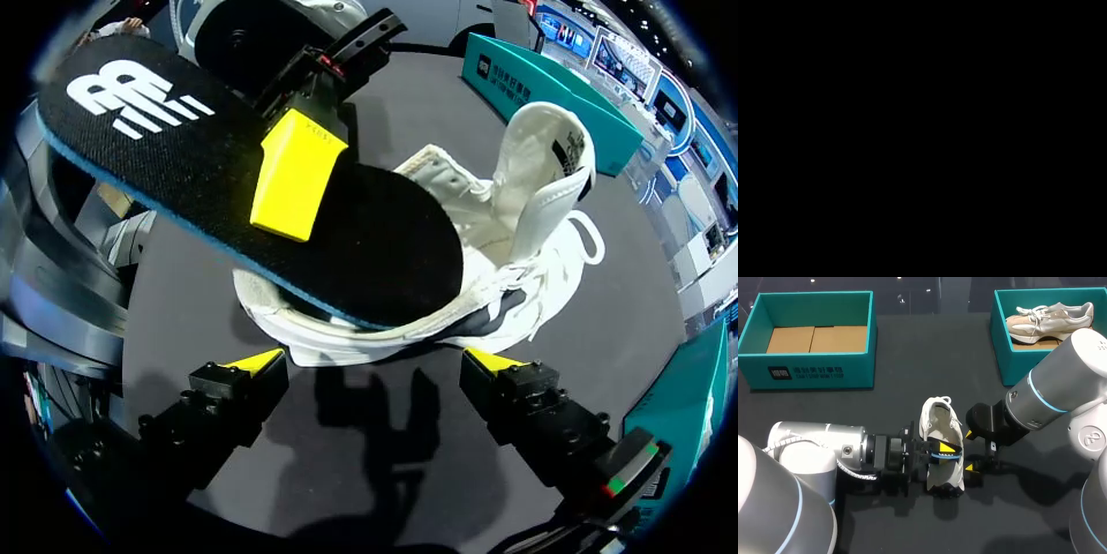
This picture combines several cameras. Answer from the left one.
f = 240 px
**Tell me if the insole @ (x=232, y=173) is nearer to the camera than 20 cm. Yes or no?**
Yes.

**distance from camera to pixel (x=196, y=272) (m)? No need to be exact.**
0.22 m.

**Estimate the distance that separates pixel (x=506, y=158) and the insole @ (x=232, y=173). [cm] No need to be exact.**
13 cm.

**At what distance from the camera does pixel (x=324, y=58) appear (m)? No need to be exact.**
0.09 m.

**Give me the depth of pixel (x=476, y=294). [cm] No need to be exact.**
11 cm.

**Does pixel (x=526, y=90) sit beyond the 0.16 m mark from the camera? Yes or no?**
Yes.

